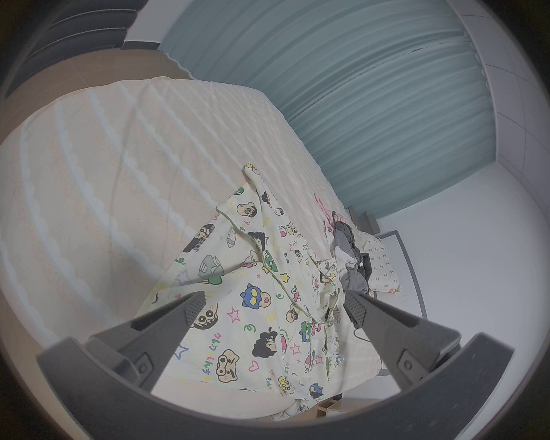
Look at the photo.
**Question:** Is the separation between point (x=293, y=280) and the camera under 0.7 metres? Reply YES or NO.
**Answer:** YES.

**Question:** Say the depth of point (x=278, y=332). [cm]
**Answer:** 24.5 centimetres.

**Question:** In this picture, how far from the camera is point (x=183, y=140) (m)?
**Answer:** 0.254 metres.

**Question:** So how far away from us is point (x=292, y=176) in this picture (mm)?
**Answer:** 612 millimetres.

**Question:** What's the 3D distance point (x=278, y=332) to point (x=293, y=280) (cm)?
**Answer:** 12.7 centimetres.

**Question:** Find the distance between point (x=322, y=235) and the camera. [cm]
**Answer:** 62.8 centimetres.

